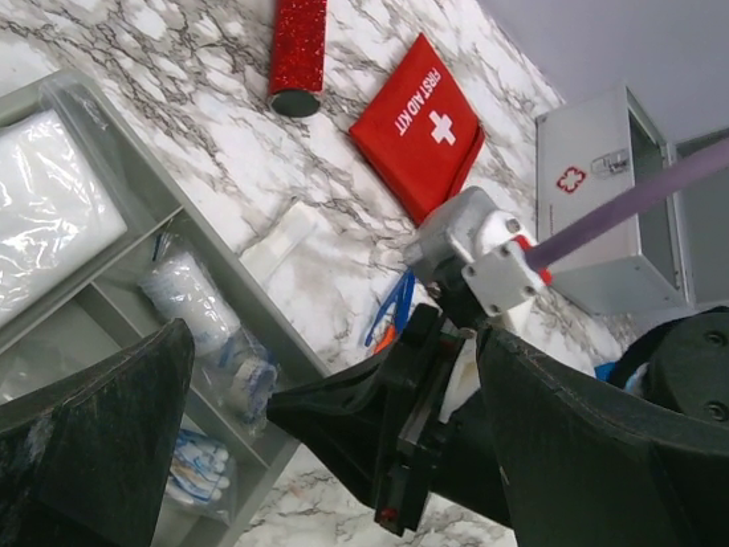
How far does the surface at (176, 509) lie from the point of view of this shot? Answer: about 10.7 inches
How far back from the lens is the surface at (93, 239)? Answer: about 10.0 inches
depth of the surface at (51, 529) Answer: about 3.1 inches
